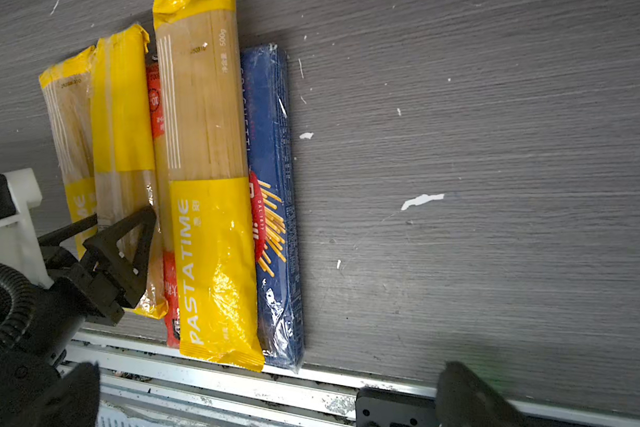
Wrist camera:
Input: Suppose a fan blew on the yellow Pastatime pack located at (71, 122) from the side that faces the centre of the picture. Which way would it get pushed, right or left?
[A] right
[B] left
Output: B
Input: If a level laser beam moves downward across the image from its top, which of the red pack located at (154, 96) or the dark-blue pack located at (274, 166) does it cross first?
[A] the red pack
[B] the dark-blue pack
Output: A
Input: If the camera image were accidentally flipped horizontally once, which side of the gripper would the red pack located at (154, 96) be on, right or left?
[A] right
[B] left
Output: A
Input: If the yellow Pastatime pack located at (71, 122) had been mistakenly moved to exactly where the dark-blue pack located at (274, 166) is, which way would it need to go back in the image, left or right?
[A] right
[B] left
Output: B
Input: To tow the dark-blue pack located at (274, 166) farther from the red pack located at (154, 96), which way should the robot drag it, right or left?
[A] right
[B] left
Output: A
